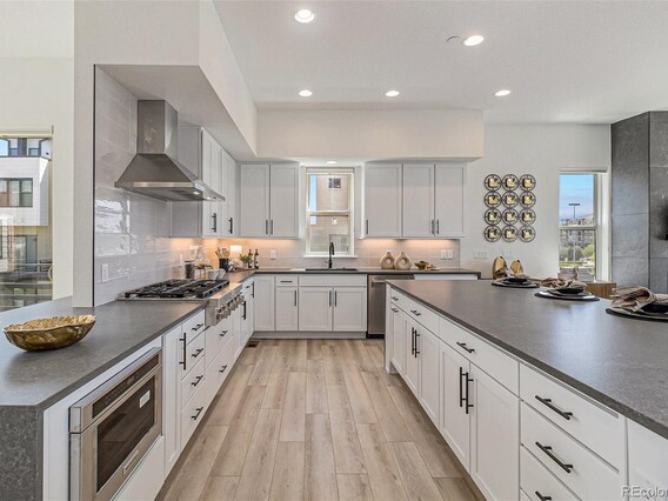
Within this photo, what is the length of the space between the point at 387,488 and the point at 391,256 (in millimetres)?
3560

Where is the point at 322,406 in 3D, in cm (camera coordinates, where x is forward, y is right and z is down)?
(278, -9, 122)

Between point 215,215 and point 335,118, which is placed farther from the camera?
point 335,118

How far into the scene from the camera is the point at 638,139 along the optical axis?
4974 mm

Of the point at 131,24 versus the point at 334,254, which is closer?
the point at 131,24

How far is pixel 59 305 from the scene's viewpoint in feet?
7.18

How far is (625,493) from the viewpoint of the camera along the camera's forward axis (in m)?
0.90

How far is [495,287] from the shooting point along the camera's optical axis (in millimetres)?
2985

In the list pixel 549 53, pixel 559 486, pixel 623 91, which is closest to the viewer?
pixel 559 486

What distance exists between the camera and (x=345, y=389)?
3.10 meters

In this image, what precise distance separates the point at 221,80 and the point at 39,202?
223 cm

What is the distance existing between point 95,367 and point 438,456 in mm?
1938

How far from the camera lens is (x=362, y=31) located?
2.87 metres

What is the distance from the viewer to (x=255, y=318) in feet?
15.3

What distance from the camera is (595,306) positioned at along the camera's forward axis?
2147mm

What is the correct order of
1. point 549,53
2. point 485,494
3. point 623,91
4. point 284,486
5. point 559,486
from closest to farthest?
point 559,486
point 485,494
point 284,486
point 549,53
point 623,91

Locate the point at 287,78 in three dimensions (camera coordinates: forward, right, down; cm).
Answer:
(367, -49, -180)

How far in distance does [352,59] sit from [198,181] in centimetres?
185

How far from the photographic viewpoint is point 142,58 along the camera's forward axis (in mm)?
2136

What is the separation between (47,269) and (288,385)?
8.29ft

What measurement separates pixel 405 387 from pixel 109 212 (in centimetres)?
271

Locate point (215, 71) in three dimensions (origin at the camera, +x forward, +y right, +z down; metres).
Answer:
(2.55, -0.87, -1.31)
